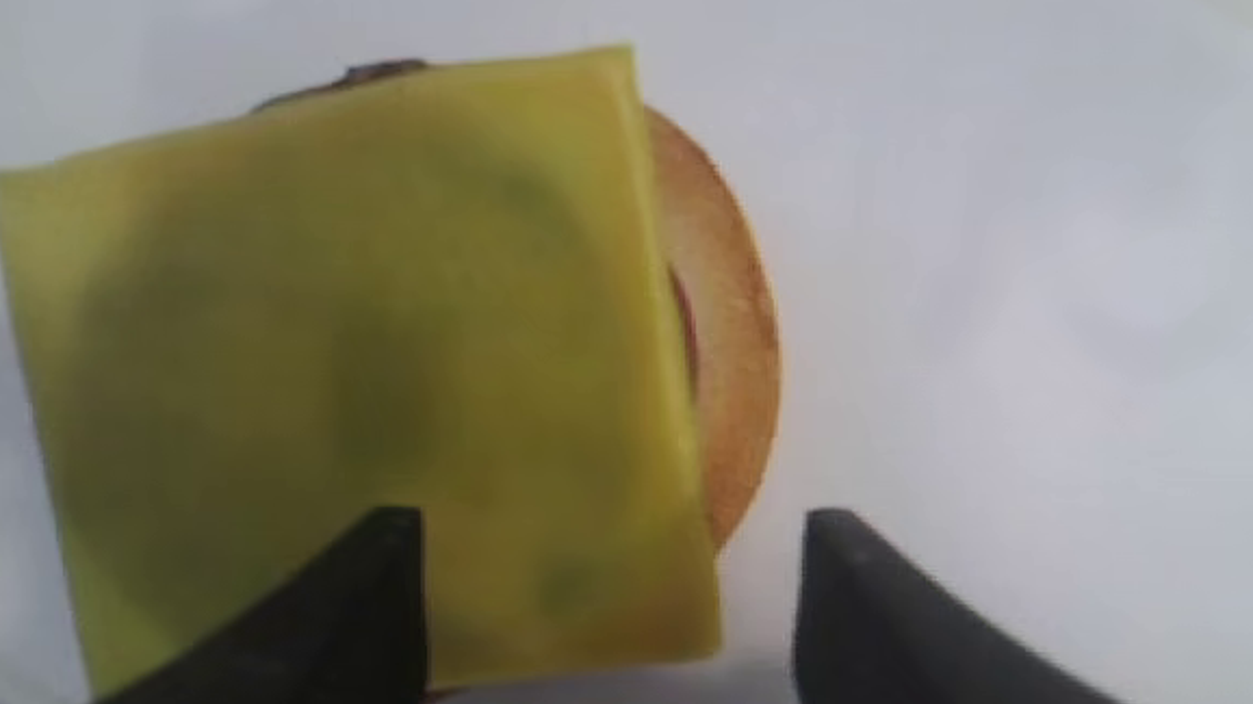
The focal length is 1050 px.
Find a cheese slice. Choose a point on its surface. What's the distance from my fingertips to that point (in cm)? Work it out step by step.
Where the fingertips would meet: pixel (611, 587), depth ≈ 12.2 cm
Cheese slice: pixel (308, 315), depth ≈ 14.1 cm
Ahead = object depth − fingertip depth = 14.1 − 12.2 = 1.9 cm
Right of the fingertips ≈ -4.0 cm
Down from the fingertips ≈ -3.3 cm
Distance = √(ahead² + right² + down²) = √(1.9² + (-4.0)² + (-3.3)²) = 5.5 cm
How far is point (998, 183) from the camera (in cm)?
17.2
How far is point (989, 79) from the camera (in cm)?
17.2
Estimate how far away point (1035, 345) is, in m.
0.172
